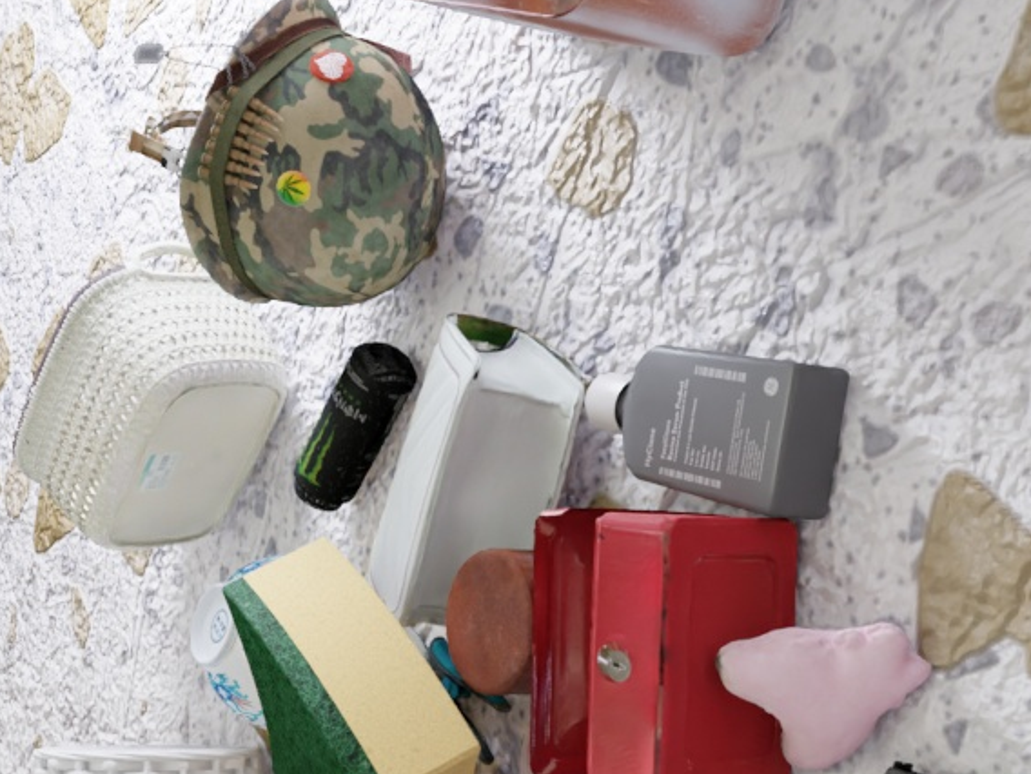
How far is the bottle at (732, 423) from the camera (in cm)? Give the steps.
Edges: (584, 410), (840, 446)
Real span ≈ 14.9 cm
Span in pixels = √((840 − 584)² + (446 − 410)²) = 259 px
Focal length ≈ 1670 px
Distance from the camera = focal length × real span / span in pixels = 1670 × 14.9 / 259 = 96.1 cm
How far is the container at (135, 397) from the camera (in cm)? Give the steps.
Edges: (246, 303), (53, 503)
Real span ≈ 23.3 cm
Span in pixels = √((246 − 53)² + (503 − 303)²) = 278 px
Distance from the camera = focal length × real span / span in pixels = 1670 × 23.3 / 278 = 140.0 cm
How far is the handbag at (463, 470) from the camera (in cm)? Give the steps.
Edges: (501, 321), (412, 626)
Real span ≈ 20.8 cm
Span in pixels = √((501 − 412)² + (626 − 321)²) = 318 px
Distance from the camera = focal length × real span / span in pixels = 1670 × 20.8 / 318 = 109.2 cm
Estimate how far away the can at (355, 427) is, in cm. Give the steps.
Edges: (395, 347), (309, 506)
Real span ≈ 13.6 cm
Span in pixels = √((395 − 309)² + (506 − 347)²) = 181 px
Distance from the camera = focal length × real span / span in pixels = 1670 × 13.6 / 181 = 125.5 cm
